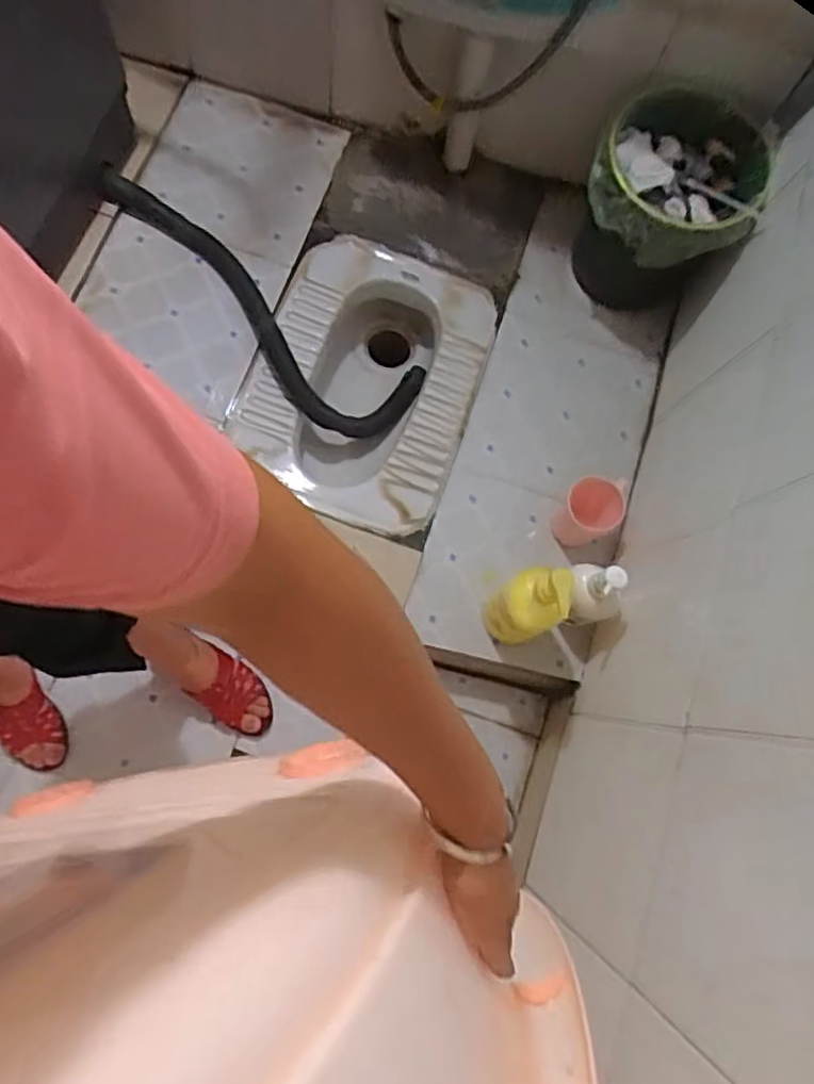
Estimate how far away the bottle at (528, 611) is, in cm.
93.1
